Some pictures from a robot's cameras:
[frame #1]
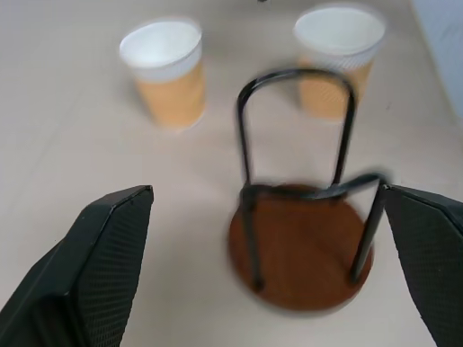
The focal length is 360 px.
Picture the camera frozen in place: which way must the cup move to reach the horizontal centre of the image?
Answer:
Right
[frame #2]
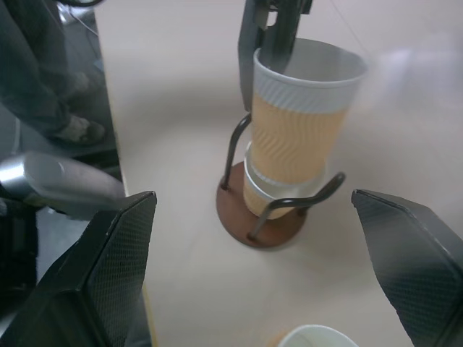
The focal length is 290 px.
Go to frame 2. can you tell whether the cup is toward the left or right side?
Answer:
Right
